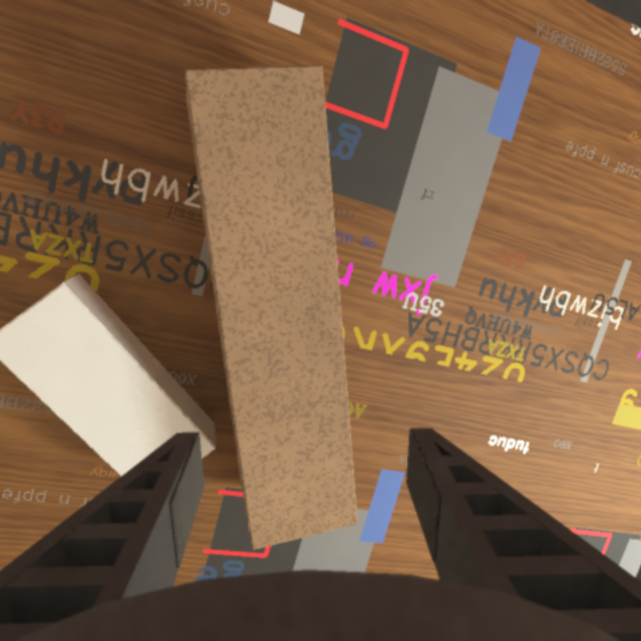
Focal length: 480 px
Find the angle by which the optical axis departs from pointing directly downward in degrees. 19 degrees
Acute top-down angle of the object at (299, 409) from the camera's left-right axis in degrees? 85 degrees
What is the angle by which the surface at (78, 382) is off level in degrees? 0 degrees
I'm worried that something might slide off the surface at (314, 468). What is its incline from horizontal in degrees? 0 degrees
